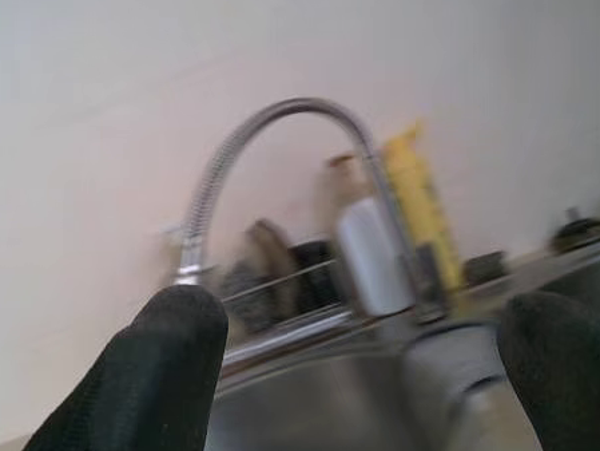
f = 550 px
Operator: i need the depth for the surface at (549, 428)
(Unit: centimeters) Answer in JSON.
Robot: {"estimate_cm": 8.4}
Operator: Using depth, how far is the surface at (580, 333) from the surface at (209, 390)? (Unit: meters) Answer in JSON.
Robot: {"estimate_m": 0.060}
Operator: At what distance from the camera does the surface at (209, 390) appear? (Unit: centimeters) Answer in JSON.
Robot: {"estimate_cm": 9.3}
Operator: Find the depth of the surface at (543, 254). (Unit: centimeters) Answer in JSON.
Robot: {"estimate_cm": 60.4}
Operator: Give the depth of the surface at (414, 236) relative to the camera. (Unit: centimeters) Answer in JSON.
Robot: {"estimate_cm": 59.8}
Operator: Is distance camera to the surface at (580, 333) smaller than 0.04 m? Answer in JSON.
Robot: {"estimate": false}
